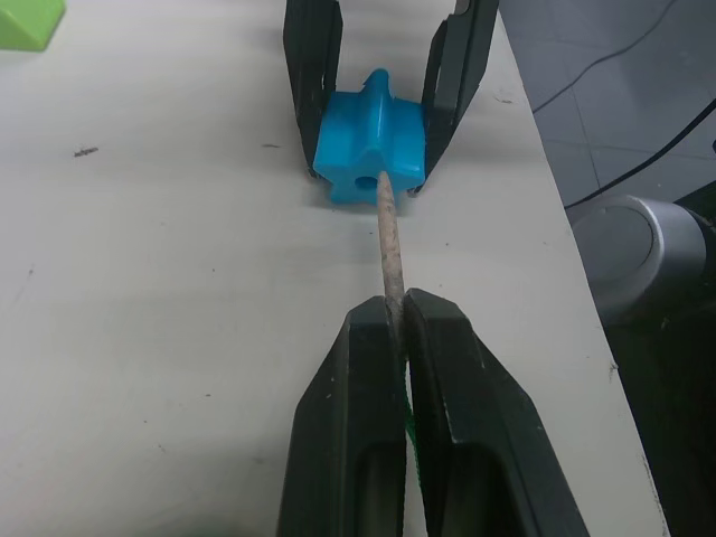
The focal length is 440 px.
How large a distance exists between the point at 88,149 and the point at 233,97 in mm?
54

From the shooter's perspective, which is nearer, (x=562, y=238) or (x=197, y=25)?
(x=562, y=238)

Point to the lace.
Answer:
(389,241)

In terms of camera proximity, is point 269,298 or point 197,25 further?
point 197,25

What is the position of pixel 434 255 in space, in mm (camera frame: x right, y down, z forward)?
(25, -4, 141)

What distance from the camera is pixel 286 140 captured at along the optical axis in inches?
6.21

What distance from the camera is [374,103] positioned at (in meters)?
0.131

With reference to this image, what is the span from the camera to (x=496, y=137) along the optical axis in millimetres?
170

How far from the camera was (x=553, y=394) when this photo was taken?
0.403 ft

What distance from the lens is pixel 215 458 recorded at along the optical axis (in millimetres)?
107

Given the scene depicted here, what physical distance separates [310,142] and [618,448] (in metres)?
0.127

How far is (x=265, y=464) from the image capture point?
0.107 meters

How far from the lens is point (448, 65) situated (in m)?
0.131

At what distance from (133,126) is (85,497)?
0.386 ft

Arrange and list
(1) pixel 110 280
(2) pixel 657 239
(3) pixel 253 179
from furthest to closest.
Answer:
(2) pixel 657 239, (3) pixel 253 179, (1) pixel 110 280

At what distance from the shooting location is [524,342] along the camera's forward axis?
5.11 inches

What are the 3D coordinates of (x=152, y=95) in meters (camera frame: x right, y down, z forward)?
(-0.077, -0.064, 0.162)

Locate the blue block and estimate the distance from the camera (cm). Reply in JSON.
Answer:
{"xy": [371, 140], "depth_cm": 12.5}
